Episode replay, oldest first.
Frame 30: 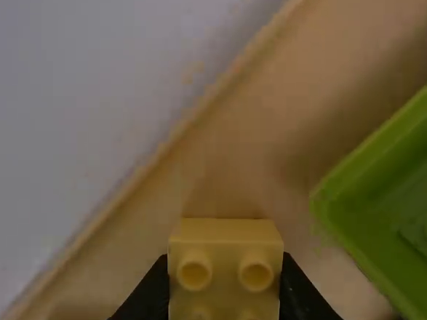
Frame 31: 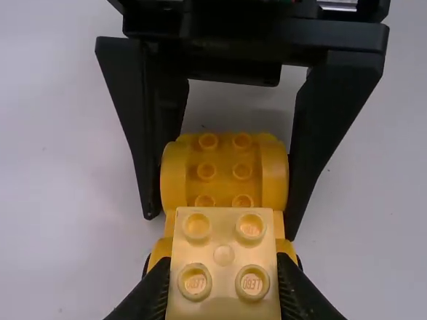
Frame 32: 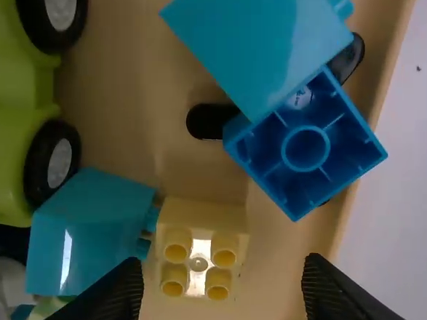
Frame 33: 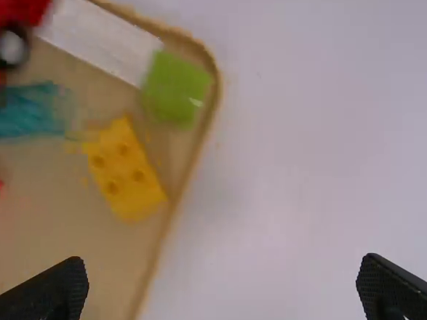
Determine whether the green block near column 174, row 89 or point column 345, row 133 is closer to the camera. the green block near column 174, row 89
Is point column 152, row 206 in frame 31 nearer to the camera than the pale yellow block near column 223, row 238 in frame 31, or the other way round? the pale yellow block near column 223, row 238 in frame 31
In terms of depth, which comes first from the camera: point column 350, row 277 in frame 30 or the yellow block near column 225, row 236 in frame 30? the yellow block near column 225, row 236 in frame 30
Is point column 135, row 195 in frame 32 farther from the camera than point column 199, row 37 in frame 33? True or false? false
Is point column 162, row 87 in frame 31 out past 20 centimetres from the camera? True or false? false
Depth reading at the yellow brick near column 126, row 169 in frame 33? 16.5 centimetres
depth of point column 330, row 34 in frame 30 8.7 centimetres
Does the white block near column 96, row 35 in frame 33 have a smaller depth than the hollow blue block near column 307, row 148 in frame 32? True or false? false
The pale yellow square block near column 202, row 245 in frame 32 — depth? 9.7 centimetres
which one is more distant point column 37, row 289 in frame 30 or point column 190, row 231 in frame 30 point column 37, row 289 in frame 30
